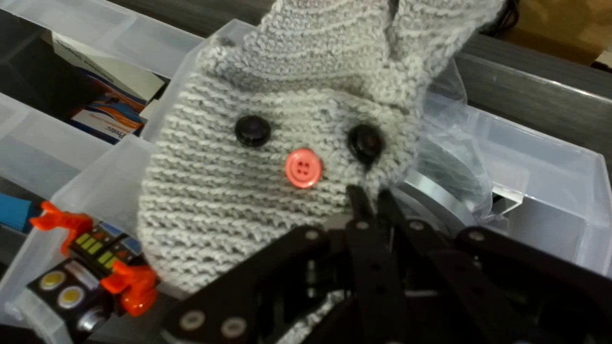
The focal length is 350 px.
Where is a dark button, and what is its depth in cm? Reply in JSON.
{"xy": [254, 129], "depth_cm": 16.8}
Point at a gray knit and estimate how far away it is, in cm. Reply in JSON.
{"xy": [332, 69], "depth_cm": 17.4}
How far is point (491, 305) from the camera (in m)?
0.081
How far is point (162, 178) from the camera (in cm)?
16.5
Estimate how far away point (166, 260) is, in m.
0.156
